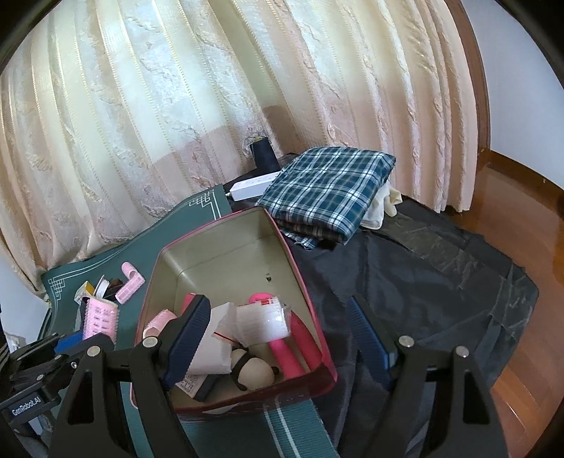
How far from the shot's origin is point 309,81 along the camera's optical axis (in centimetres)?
39.9

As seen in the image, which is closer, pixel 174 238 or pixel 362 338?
pixel 362 338

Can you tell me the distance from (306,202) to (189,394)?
0.258 meters

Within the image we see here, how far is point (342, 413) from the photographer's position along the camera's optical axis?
12.4 cm

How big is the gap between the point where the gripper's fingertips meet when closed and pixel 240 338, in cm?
6.7

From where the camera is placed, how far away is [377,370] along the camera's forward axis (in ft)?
0.219

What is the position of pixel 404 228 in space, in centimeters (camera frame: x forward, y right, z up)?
(25.0, 16.6, 1.6)

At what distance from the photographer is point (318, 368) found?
0.369 feet

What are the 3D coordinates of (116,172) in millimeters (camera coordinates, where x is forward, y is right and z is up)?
(419, -409, 173)

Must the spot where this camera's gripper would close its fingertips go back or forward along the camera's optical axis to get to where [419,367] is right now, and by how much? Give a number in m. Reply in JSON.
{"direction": "back", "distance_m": 0.075}

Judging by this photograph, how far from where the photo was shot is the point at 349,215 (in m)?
0.227

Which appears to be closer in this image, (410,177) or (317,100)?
(317,100)

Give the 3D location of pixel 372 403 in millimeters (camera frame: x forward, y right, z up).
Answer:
(121, 74, -127)

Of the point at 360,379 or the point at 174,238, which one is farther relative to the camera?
the point at 174,238

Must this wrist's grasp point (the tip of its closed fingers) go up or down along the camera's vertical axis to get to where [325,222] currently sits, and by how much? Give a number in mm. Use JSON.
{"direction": "up", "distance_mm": 57}

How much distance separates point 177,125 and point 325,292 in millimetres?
540

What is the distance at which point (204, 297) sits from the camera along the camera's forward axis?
10.8 centimetres

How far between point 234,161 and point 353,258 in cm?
47.7

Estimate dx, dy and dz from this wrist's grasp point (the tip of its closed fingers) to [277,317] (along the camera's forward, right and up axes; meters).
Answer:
(0.031, -0.001, -0.023)

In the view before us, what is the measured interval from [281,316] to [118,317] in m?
0.340

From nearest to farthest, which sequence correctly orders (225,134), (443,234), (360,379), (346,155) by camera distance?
(360,379) → (443,234) → (346,155) → (225,134)

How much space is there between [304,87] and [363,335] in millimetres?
519

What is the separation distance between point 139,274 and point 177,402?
0.267 metres

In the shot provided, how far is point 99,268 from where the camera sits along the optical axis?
51.2 cm

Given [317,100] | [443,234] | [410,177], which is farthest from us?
[410,177]

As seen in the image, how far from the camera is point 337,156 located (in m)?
0.308

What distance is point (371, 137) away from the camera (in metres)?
0.593
